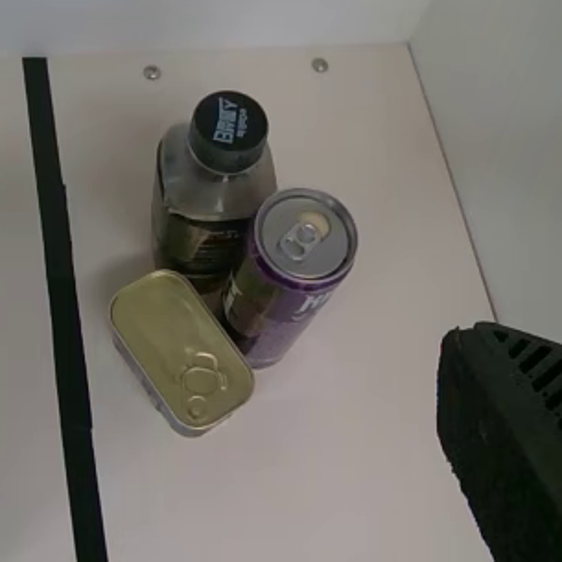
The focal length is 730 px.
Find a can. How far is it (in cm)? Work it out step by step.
Position in the image: (303, 236)
Edges: (247, 246), (322, 305)
Size in pixels = sqrt((322 - 247)**2 + (305 - 246)**2) = 95 px
Real size ~ 5.2 cm
Depth = focal length * real size / size in pixels = 730 * 5.2 / 95 = 40.0 cm
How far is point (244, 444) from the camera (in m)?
0.475
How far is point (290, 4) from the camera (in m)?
0.561
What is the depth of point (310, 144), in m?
0.573
